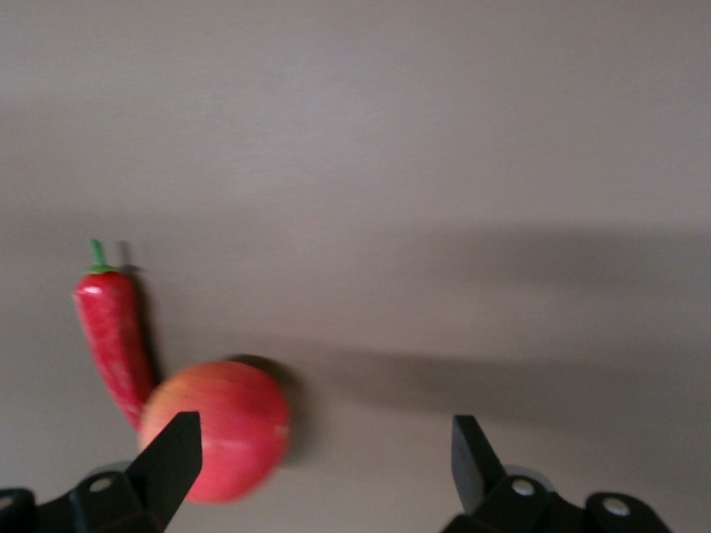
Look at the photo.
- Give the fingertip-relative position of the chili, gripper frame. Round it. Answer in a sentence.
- Head 14 centimeters to the left, 1 centimeter up and 10 centimeters forward.
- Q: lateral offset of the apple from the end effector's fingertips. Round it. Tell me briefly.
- Looks like 6 centimeters to the left.
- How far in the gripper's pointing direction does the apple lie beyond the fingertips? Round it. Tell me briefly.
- 5 centimeters.
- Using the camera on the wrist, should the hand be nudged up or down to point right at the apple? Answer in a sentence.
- It has to go down to point at the apple.
